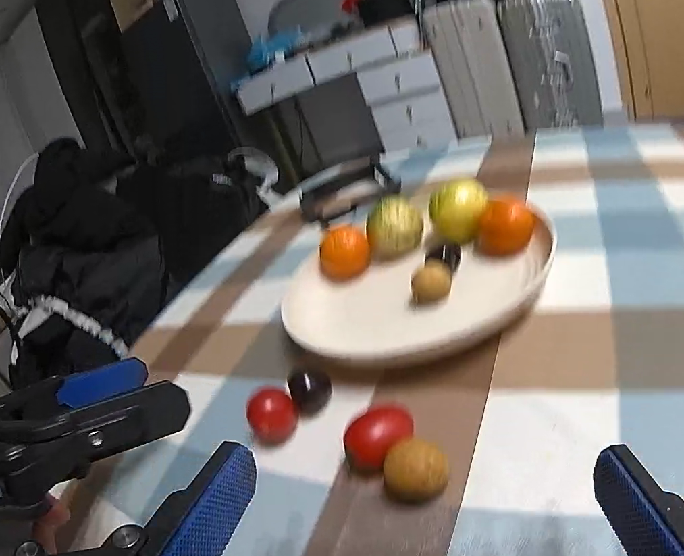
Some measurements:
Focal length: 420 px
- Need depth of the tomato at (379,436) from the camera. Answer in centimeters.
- approximately 17.1 cm
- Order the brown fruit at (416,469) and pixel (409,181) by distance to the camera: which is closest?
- the brown fruit at (416,469)
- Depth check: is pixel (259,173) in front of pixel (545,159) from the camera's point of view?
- no
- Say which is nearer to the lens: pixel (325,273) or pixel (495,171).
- pixel (325,273)
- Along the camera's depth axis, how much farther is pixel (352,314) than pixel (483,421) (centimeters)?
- approximately 11.8 cm
